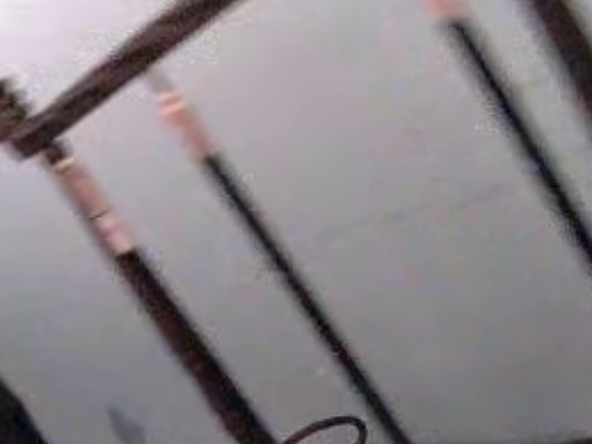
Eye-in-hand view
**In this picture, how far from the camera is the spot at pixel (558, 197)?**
10.6 inches.

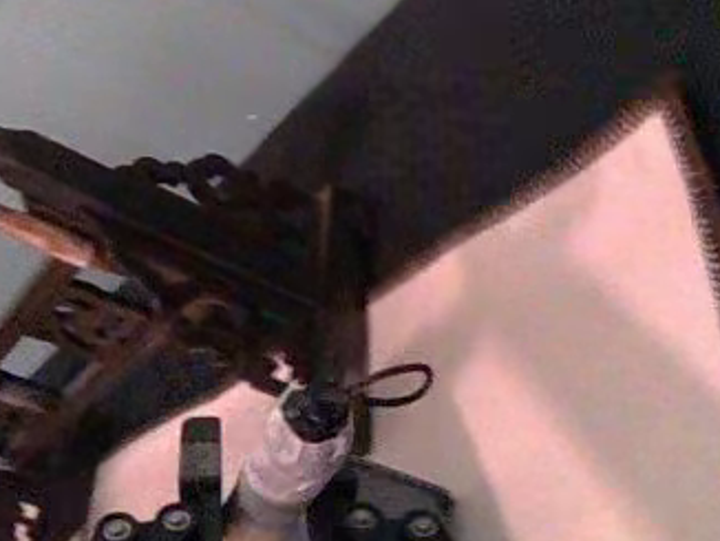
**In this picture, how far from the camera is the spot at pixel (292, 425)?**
5.2 inches.

